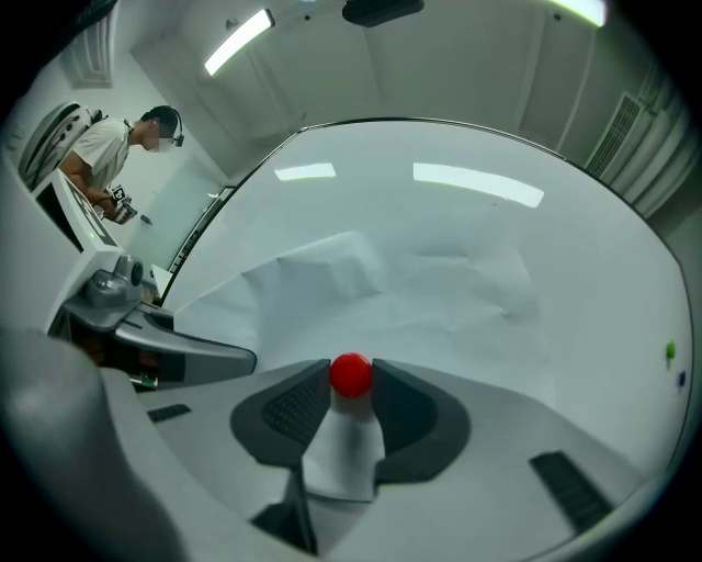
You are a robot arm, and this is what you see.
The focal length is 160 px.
The camera depth at the spot at pixel (477, 177) is 149 millimeters.
The 3D distance between the spot at pixel (463, 347) and the spot at pixel (251, 371) comes to 158 millimeters.
Measured from the camera, the spot at pixel (219, 278) is 185 millimeters away.
